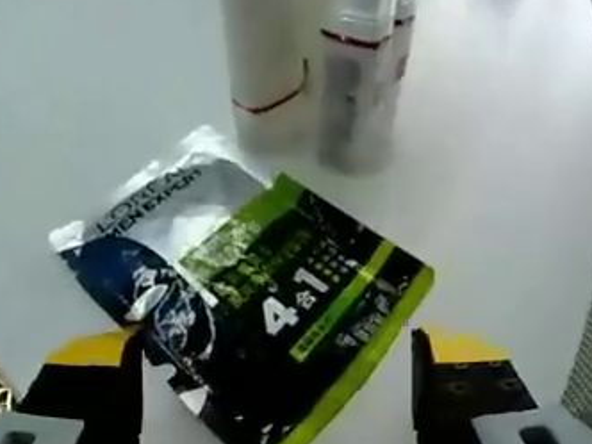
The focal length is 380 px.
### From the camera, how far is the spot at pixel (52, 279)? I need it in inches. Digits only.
6.4

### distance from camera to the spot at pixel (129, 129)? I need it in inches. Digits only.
9.0

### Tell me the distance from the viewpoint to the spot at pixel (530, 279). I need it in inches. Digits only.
6.7

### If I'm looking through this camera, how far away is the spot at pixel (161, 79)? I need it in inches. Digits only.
10.4

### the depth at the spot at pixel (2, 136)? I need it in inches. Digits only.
8.8

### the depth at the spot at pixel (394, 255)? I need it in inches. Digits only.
6.9

